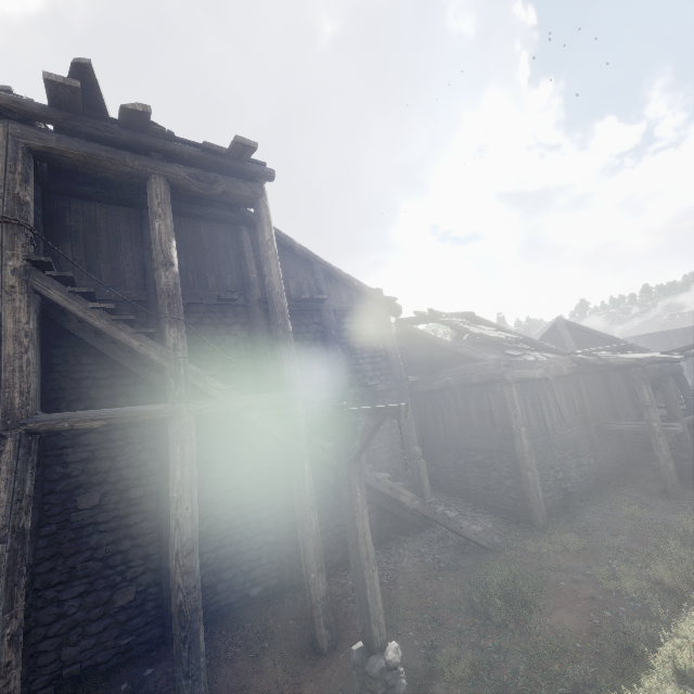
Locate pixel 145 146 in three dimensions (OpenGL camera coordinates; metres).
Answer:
(-4.07, 4.05, -7.02)

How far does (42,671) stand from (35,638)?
23.2 inches

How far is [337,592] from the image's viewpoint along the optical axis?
28.1 feet

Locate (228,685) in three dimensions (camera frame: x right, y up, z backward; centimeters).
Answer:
(-213, -608, -623)

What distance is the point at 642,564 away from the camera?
845 cm

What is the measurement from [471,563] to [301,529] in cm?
530

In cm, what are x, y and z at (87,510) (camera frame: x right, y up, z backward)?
(-524, -329, -700)

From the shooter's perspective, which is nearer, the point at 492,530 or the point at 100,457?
the point at 100,457

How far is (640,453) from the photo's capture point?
15.3 meters

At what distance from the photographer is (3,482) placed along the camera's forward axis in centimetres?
489

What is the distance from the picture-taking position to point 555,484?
481 inches

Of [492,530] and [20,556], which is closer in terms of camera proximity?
[20,556]

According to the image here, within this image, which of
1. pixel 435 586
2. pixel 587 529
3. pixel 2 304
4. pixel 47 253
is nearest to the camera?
pixel 2 304

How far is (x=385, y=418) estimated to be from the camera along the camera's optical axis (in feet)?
15.4

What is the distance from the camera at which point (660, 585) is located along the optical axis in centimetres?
770

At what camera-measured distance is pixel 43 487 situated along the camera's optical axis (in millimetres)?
6766

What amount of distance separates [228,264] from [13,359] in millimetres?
5547

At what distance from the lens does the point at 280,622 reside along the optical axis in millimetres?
7664

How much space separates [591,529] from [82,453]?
1368 centimetres

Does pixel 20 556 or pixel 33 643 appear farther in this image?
pixel 33 643

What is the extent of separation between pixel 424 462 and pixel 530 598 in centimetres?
352

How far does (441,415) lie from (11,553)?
42.6 ft

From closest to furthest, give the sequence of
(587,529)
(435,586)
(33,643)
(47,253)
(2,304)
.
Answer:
(2,304)
(33,643)
(47,253)
(435,586)
(587,529)
